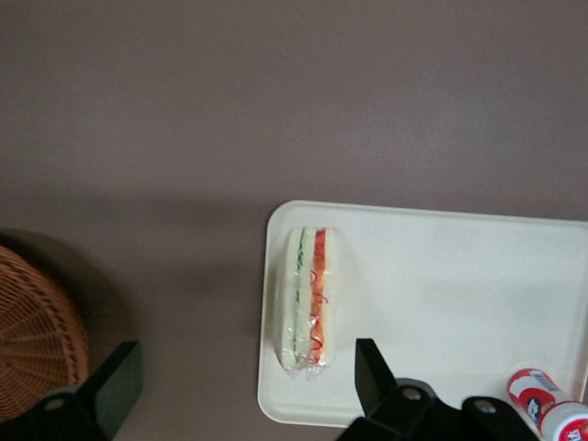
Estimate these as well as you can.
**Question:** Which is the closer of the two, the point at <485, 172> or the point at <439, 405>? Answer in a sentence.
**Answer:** Between the point at <485, 172> and the point at <439, 405>, the one closer to the camera is the point at <439, 405>.

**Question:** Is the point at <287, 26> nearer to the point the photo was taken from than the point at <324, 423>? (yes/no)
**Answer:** Yes

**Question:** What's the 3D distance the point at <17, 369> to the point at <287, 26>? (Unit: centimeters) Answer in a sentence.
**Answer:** The segment joining the point at <17, 369> and the point at <287, 26> has a length of 48.7 cm.

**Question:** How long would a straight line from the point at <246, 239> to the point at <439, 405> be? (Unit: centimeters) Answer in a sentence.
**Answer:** A string stretched from the point at <246, 239> to the point at <439, 405> would measure 32.0 cm.

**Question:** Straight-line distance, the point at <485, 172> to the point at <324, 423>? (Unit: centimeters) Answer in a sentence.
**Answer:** The distance separating the point at <485, 172> and the point at <324, 423> is roughly 34.5 cm.

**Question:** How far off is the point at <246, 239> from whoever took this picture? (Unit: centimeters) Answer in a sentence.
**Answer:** From the lens, the point at <246, 239> is about 40.8 cm away.

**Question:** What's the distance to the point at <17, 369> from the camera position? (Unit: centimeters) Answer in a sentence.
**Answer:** In this image, the depth of the point at <17, 369> is roughly 42.0 cm.

